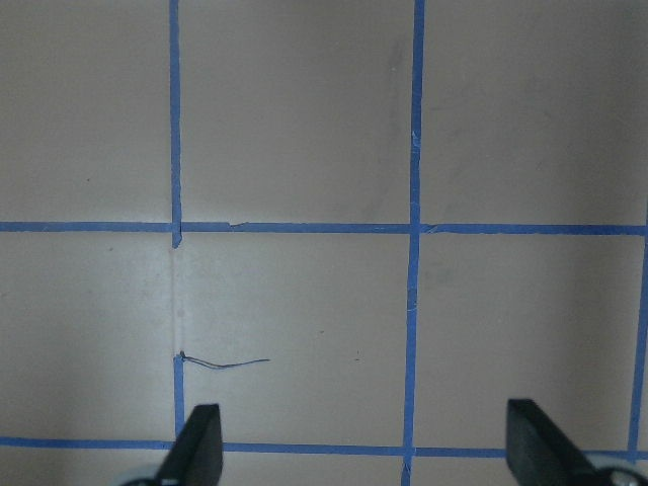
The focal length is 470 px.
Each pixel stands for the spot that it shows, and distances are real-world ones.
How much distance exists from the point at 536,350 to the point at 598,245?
12.6 centimetres

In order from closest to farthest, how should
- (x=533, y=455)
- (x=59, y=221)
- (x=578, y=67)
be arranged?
(x=533, y=455) → (x=578, y=67) → (x=59, y=221)

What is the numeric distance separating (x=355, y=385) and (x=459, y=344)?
4.60 inches

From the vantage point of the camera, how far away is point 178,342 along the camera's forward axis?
49.9 cm

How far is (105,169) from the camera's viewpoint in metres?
0.483

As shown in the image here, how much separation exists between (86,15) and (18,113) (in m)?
0.123

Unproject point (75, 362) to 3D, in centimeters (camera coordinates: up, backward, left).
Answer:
(-13.3, -50.4, 27.5)

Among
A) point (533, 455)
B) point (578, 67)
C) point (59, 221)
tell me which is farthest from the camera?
point (59, 221)

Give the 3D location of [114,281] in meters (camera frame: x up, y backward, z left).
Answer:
(-0.045, -0.494, 0.227)

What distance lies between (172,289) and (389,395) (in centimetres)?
25.6

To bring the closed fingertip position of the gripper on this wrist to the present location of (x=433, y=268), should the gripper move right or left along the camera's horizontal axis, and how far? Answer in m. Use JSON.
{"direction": "right", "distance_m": 0.096}

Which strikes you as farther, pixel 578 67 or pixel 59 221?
pixel 59 221

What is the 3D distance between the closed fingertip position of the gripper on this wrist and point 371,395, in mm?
357

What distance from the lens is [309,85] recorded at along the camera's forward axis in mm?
468

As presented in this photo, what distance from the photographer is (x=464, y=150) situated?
47.1 cm

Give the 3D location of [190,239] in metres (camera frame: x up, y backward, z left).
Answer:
(0.000, -0.487, 0.145)

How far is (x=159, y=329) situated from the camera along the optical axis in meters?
0.498

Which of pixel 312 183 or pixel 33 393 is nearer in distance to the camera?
pixel 312 183

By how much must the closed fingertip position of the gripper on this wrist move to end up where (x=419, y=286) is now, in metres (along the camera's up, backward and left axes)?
(0.012, -0.326, -0.082)

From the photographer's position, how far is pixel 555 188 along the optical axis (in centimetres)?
47.2

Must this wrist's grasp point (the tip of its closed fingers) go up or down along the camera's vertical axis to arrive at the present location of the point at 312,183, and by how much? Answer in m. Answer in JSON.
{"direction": "up", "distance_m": 0.117}

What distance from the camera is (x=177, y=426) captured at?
508 millimetres

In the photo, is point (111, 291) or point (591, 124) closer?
point (591, 124)

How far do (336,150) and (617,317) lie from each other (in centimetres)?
33.7

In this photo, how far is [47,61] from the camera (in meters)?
0.473

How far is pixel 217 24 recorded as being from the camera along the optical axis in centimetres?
46.5

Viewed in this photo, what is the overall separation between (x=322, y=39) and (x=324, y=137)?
0.095 metres
